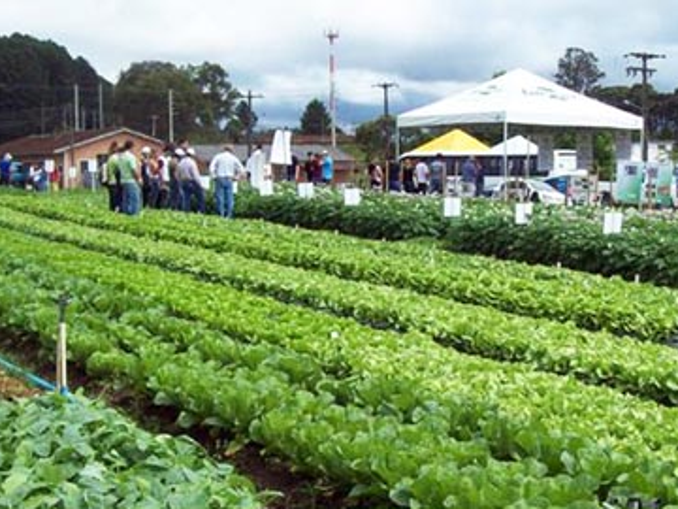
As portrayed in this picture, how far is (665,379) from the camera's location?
7.24 meters

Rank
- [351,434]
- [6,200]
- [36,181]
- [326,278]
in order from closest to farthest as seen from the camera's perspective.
[351,434] < [326,278] < [6,200] < [36,181]

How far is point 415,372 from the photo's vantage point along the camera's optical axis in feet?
23.6

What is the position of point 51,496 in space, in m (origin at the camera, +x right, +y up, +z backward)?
(-1.11, -0.94, -4.50)

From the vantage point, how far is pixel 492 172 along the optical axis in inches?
1906

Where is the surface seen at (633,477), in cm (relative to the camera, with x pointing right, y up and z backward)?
(125, -95, -480)

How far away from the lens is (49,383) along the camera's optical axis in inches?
333

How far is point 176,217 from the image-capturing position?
68.2 ft

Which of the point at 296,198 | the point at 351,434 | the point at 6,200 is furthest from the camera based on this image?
the point at 6,200

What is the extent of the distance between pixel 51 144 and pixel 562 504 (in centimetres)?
6856

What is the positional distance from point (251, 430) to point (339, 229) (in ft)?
51.0

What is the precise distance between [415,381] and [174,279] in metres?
5.69

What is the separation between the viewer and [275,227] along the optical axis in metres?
19.4

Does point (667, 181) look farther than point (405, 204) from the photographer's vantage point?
Yes

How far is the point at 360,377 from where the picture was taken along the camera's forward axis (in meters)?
7.07

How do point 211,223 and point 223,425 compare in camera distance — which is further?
point 211,223

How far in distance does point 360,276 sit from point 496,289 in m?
2.48

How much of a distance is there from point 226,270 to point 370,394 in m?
7.04

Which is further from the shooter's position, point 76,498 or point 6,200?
point 6,200

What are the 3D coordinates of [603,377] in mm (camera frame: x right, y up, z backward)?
(1783, -832, -7624)

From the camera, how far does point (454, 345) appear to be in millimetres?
9168

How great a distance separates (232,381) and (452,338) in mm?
2823

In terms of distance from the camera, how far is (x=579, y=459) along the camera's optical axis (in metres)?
5.10
